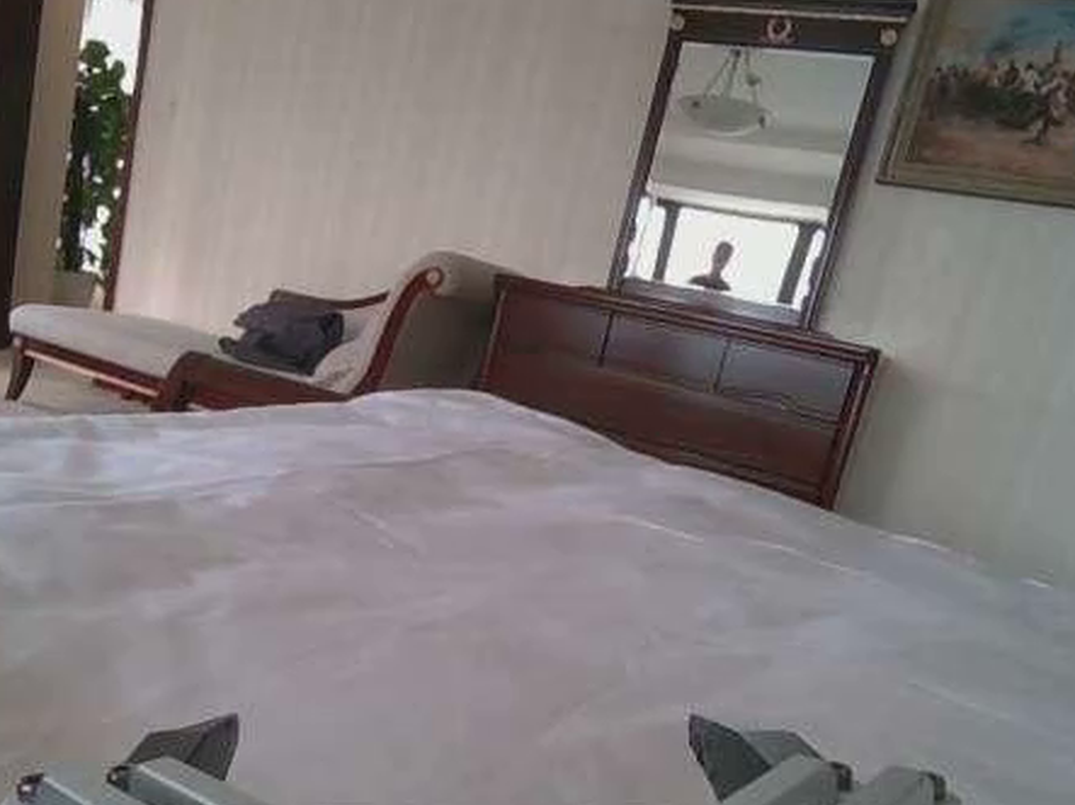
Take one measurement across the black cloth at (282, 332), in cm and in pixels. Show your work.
Real size ≈ 38.5 cm
Edge pixels: (237, 324), (337, 343)
Size in the image = sqrt((337 - 237)^2 + (343 - 324)^2) = 102 px
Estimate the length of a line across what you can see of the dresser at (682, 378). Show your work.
Real size ≈ 111.8 cm
Edge pixels: (495, 323), (854, 429)
Size in the image = sqrt((854 - 495)^2 + (429 - 323)^2) = 374 px
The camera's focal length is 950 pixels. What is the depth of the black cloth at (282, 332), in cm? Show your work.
Distance from the camera = focal length * real size / size in the image = 950 * 38.5 / 102 = 358.6 cm
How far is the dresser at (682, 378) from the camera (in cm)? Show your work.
Distance from the camera = focal length * real size / size in the image = 950 * 111.8 / 374 = 284.0 cm
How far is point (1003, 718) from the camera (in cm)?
53.2
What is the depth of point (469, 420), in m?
1.282
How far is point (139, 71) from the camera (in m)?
4.240
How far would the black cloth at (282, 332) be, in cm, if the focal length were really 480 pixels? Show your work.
Distance from the camera = focal length * real size / size in the image = 480 * 38.5 / 102 = 181.2 cm
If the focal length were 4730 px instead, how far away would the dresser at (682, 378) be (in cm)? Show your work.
Distance from the camera = focal length * real size / size in the image = 4730 * 111.8 / 374 = 1413.9 cm
